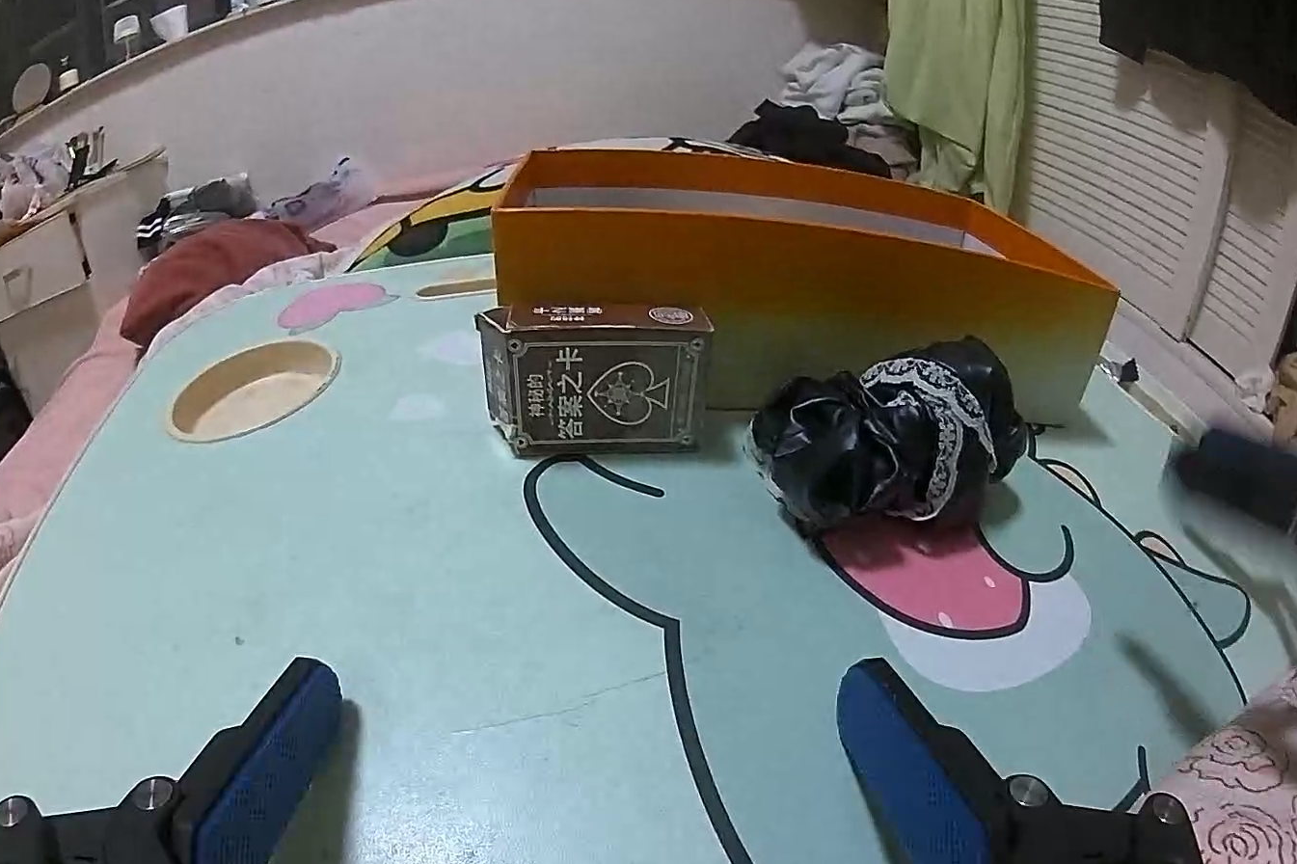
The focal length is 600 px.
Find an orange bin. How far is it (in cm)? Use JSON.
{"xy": [800, 302], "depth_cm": 16.8}
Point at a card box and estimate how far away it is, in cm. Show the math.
Location: (603, 381)
Edge pixels: (594, 306), (599, 450)
Size in pixels = sqrt((599 - 594)^2 + (450 - 306)^2) = 144 px
Real size: about 4.3 cm
Depth = focal length * real size / size in pixels = 600 * 4.3 / 144 = 17.9 cm
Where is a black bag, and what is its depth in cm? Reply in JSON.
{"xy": [888, 439], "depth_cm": 13.6}
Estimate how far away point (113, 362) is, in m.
0.72
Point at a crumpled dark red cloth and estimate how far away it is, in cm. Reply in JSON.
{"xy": [223, 274], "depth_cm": 72.7}
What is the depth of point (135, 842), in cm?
5.1
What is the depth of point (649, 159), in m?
0.24
